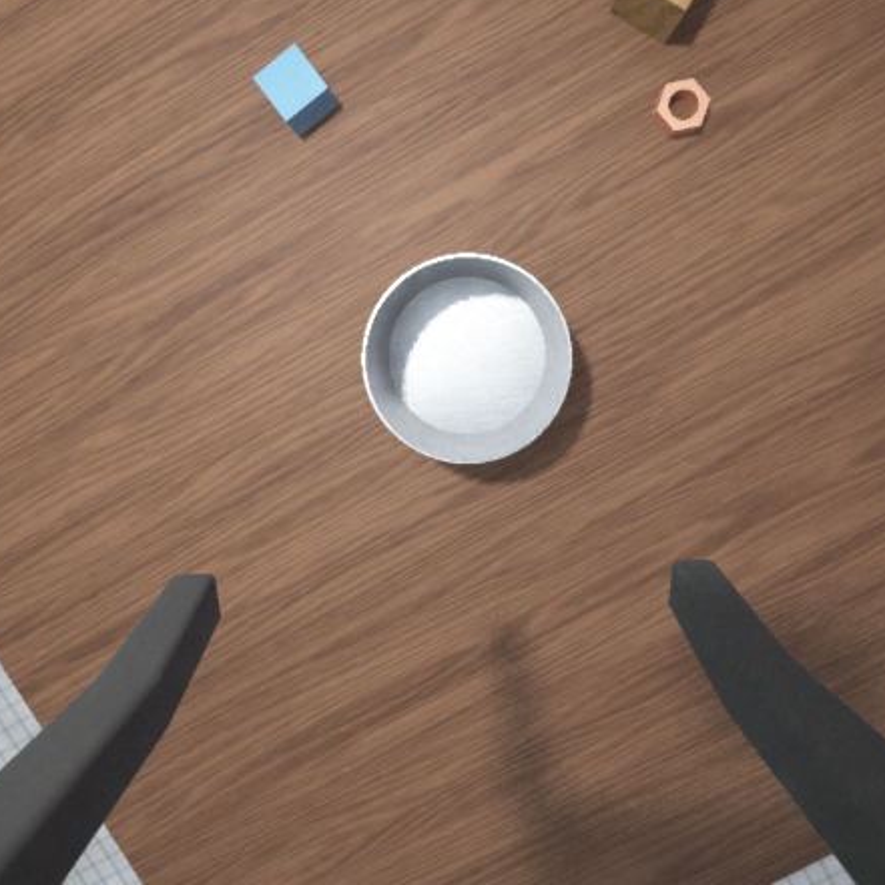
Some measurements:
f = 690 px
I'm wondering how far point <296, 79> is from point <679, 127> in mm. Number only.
211
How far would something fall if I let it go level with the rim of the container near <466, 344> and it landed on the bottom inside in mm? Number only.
75
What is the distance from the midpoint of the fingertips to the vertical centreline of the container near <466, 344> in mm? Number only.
36
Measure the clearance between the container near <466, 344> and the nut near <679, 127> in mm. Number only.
122
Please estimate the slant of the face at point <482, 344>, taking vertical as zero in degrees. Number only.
90
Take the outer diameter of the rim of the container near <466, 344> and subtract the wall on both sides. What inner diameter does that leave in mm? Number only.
99
